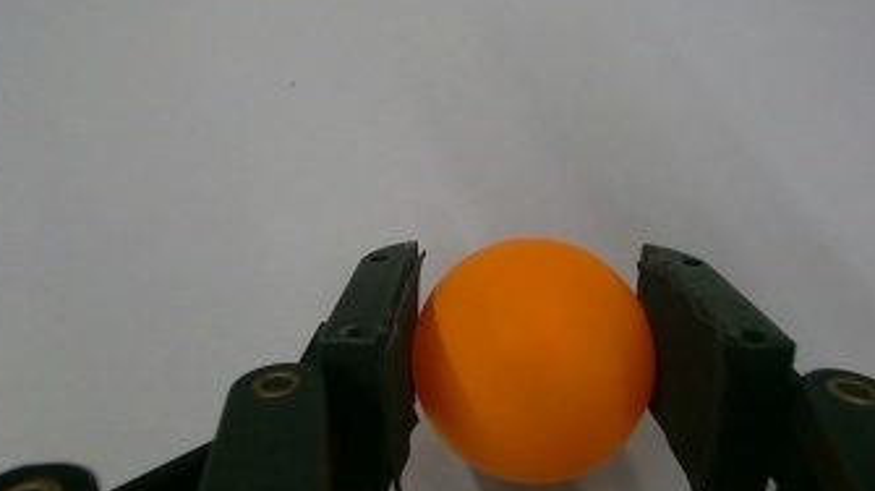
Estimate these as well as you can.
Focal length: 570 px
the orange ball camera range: 3 inches
